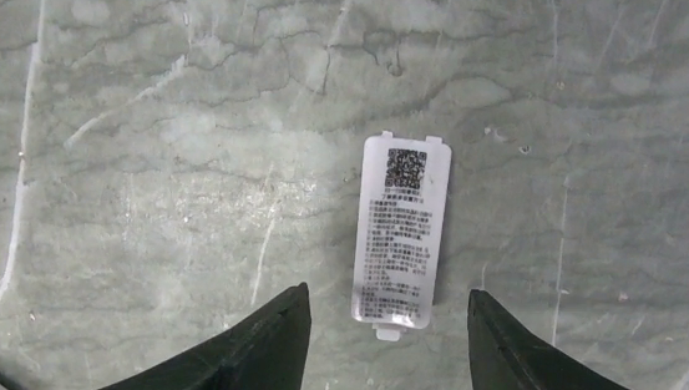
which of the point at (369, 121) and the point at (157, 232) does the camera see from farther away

point at (157, 232)

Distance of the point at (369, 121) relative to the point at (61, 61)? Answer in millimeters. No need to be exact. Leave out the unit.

86

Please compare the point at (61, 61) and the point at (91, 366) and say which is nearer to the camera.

point at (61, 61)

